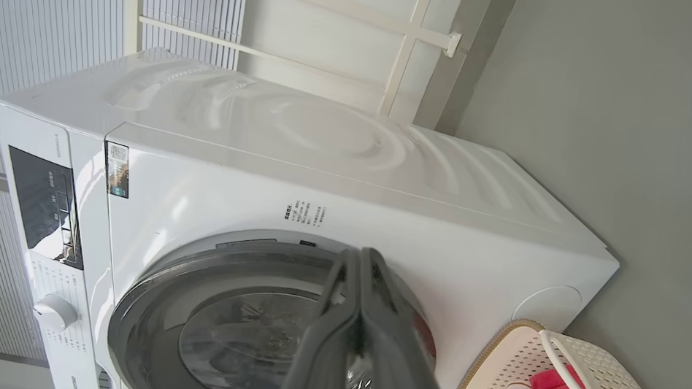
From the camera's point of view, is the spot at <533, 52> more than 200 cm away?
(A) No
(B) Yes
A
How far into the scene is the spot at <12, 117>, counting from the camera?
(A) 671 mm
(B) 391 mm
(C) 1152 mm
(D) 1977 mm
B
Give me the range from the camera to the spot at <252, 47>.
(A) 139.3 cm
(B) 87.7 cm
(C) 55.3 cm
A
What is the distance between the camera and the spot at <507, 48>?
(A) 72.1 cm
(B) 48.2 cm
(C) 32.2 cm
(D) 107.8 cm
D
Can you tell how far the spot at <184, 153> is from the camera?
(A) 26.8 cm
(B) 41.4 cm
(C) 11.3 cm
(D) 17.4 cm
B
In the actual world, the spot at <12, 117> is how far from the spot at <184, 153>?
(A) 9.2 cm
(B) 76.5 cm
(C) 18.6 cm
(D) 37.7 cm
C
